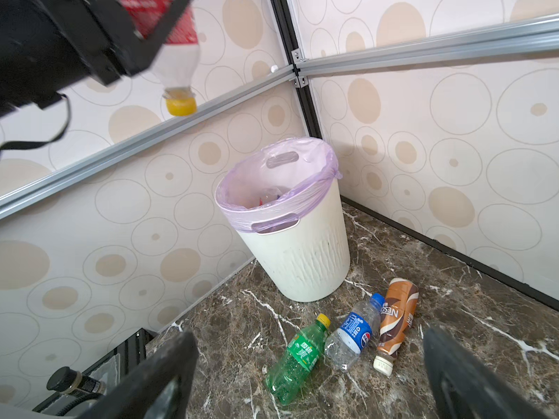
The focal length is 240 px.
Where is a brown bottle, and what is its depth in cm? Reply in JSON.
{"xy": [398, 315], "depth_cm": 44.3}
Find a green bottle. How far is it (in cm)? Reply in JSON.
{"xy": [296, 357], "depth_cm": 44.1}
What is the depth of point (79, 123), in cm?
47.5
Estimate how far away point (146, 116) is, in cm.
53.6
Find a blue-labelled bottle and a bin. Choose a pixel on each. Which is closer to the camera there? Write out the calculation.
Blue-labelled bottle: pixel (352, 335), depth ≈ 43.9 cm
Bin: pixel (312, 261), depth ≈ 49.3 cm
Compare the depths: 43.9 < 49.3
Closer to the camera: blue-labelled bottle
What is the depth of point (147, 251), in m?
0.62
